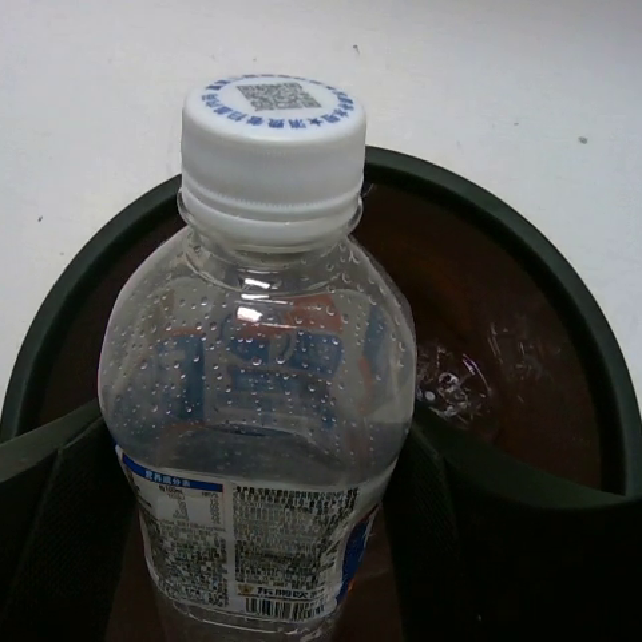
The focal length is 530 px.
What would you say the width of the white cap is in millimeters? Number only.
31
